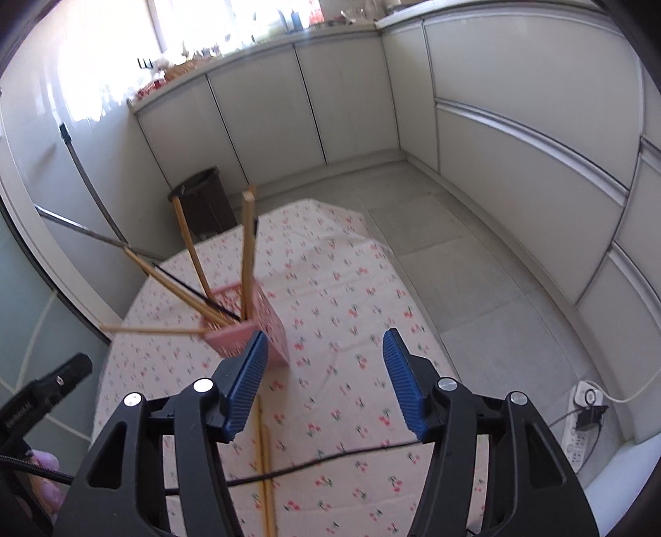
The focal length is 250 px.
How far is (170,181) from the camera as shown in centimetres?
107.1

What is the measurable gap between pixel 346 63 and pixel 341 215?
2.829ft

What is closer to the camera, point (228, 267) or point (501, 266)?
point (228, 267)

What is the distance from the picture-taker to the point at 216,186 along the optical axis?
3.136 feet

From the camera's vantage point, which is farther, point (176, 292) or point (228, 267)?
point (228, 267)

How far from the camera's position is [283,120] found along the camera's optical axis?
101.3cm

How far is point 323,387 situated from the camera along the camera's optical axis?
0.283 meters

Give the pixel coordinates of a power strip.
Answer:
(576, 441)

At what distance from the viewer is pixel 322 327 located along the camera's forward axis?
1.133 ft

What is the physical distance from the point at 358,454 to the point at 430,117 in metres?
1.043

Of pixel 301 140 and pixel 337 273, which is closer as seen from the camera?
pixel 337 273

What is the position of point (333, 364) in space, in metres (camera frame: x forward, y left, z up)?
(0.302, -0.009, -0.113)

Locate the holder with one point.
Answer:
(252, 326)

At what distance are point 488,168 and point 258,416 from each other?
820 millimetres

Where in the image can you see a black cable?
[331, 458]

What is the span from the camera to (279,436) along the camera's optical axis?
0.247 metres

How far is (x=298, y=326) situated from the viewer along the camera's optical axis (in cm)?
35.5

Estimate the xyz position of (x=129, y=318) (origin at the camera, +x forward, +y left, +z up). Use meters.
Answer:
(0.467, 0.467, -0.107)

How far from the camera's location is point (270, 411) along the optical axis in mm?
273

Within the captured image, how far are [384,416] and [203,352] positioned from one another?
0.286 m
